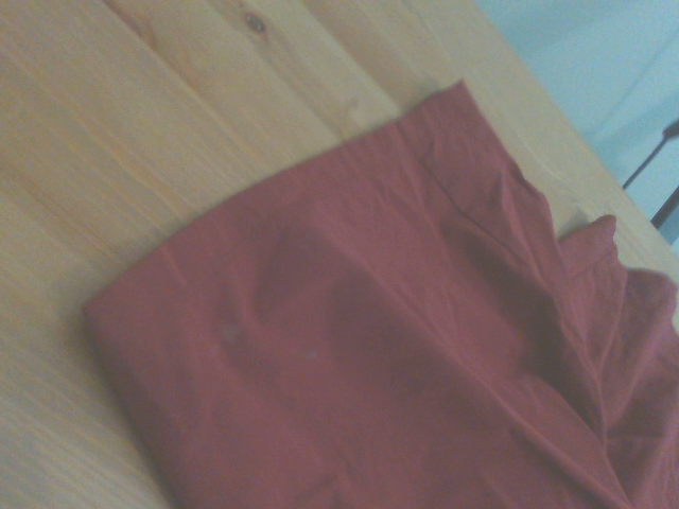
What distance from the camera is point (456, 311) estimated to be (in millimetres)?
328

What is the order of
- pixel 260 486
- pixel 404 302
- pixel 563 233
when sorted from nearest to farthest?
pixel 260 486, pixel 404 302, pixel 563 233

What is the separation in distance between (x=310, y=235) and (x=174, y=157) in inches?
2.57

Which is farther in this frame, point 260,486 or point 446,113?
point 446,113

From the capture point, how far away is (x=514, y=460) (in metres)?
0.305

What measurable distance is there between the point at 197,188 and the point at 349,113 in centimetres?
11.5

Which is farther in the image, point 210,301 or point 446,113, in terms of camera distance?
point 446,113

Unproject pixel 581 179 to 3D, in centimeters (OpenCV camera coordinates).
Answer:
(19.0, -6.4, 50.2)

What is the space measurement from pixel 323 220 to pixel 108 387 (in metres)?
0.123

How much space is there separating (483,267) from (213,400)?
192 mm

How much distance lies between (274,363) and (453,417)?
0.097m

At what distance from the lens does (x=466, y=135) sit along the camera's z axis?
39.6 cm

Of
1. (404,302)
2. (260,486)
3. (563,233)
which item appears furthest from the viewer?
(563,233)

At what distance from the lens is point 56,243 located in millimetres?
202

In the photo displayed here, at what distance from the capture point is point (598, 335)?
41.8cm

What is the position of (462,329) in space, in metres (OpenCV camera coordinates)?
(0.063, 0.034, 0.325)

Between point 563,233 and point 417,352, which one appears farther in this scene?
point 563,233

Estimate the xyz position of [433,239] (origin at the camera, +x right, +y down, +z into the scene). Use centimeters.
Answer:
(5.1, -1.2, 33.7)

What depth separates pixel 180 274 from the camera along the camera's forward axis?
22.5cm

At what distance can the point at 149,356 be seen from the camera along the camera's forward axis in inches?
7.99

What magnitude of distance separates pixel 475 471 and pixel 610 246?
0.851 feet

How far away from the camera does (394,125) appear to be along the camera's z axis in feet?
1.162

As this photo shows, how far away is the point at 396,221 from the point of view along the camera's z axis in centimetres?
32.2
